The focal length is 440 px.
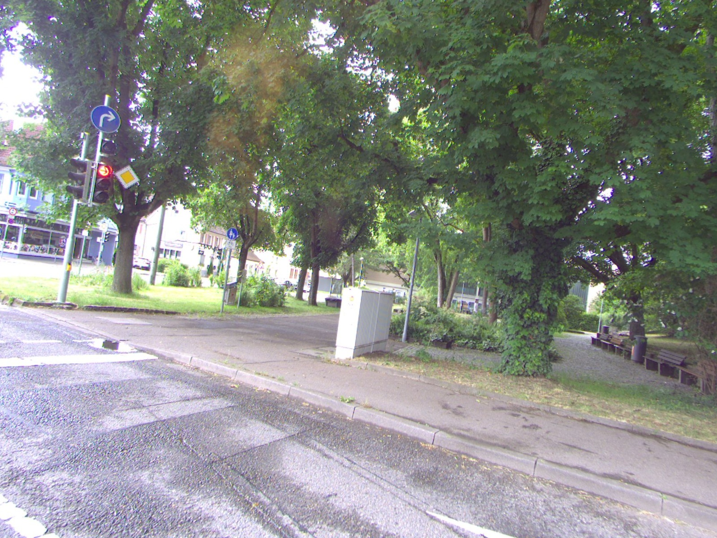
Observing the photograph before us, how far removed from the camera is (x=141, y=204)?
16.6m

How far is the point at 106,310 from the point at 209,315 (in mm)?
3542

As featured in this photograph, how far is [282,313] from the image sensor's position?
19.9 metres

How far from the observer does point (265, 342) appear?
10010mm

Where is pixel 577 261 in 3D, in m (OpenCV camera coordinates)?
(13.76, -0.48, 27.06)

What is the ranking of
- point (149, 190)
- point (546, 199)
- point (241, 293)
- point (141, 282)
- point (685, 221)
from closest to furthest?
point (546, 199) < point (685, 221) < point (149, 190) < point (241, 293) < point (141, 282)

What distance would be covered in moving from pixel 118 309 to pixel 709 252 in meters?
12.8

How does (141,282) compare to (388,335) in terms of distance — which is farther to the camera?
(141,282)

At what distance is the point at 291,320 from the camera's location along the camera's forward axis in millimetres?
16920

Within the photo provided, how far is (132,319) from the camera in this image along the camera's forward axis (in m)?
10.8

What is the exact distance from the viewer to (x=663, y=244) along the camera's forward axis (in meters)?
5.98

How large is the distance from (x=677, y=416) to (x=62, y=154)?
18107 millimetres

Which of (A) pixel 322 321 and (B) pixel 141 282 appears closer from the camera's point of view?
(A) pixel 322 321

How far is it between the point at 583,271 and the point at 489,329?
54.9 ft

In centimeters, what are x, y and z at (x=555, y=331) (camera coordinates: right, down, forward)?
(366, 113, 801)

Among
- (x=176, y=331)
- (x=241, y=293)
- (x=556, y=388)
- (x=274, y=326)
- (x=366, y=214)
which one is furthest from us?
(x=366, y=214)

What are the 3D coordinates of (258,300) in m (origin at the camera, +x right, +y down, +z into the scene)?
(-4.68, 1.45, 21.11)

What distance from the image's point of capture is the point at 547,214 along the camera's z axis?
20.5 feet

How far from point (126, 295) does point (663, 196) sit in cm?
1591

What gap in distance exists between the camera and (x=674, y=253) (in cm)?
585

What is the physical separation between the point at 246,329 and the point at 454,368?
19.7 ft

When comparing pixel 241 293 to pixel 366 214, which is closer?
pixel 241 293

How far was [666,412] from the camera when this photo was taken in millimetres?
6800
